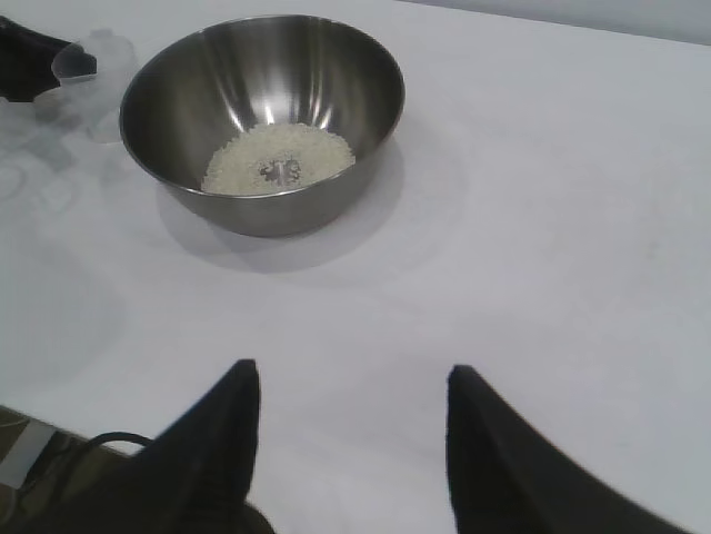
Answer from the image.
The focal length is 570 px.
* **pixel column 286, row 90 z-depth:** 19 in
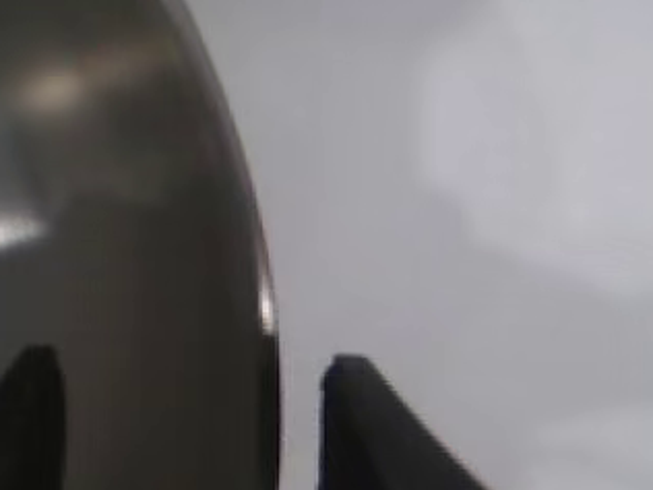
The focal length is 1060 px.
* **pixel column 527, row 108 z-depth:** 9 in
